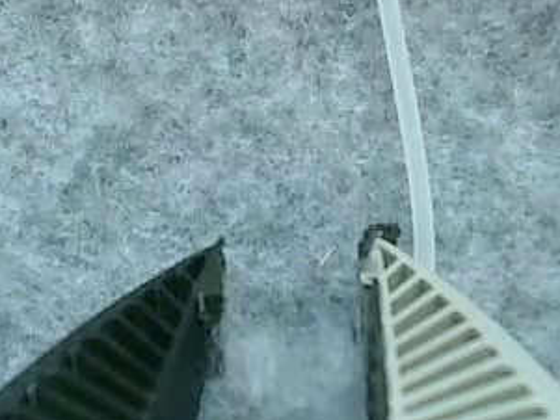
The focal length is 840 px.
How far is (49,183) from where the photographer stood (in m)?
0.135

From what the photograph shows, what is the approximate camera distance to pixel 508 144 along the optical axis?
12.9 centimetres

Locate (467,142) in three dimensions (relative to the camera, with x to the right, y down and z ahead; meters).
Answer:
(0.029, -0.010, 0.129)

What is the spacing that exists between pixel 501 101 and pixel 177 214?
5.3 centimetres

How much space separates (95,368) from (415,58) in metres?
0.067

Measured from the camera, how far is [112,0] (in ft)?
0.438

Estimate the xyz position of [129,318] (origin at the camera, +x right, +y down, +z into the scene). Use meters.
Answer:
(-0.020, 0.014, 0.110)

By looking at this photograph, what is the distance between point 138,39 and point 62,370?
58 millimetres

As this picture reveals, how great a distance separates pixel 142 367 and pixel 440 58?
0.212 feet

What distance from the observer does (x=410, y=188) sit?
0.130m

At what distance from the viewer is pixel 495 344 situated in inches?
4.11

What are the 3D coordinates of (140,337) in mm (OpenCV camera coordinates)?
(-18, 16, 108)

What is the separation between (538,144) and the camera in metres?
0.128

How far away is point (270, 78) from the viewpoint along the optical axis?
0.131 meters

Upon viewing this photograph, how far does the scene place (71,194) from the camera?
13.5cm

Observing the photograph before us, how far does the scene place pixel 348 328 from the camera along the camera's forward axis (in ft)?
0.430

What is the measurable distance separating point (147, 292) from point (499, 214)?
2.13 inches

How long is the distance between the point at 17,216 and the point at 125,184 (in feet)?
0.061
